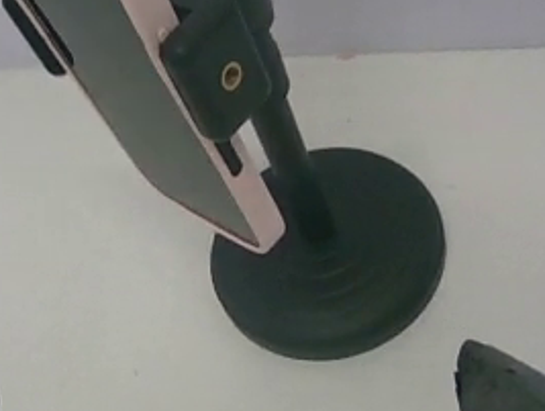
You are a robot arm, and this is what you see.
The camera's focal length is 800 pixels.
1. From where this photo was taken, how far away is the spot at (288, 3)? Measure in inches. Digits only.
17.5
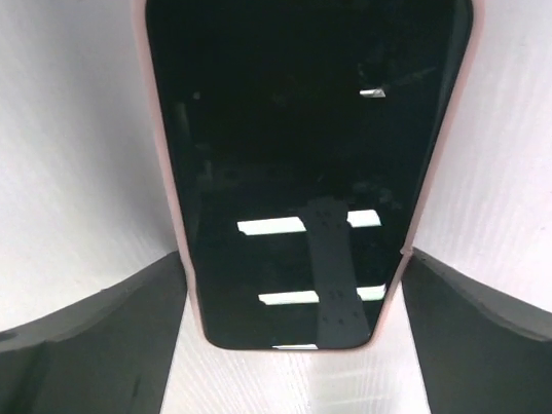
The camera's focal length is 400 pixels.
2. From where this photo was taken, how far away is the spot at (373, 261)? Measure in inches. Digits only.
5.2
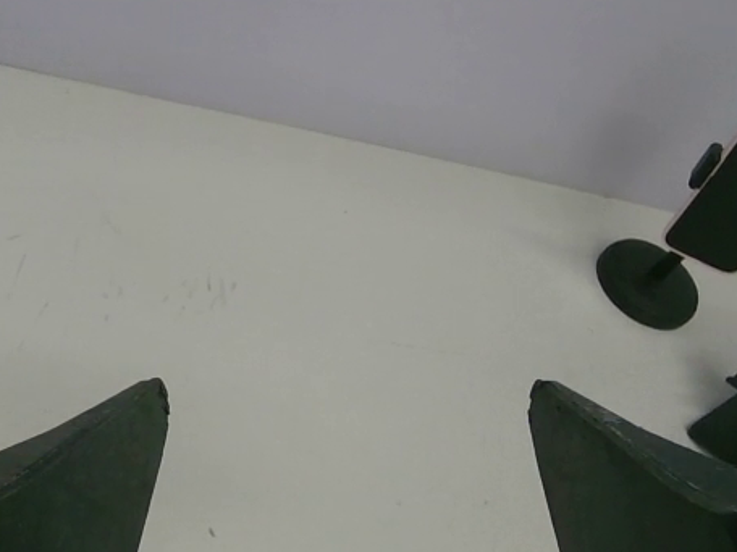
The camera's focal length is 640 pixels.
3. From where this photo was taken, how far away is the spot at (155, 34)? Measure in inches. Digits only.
23.7
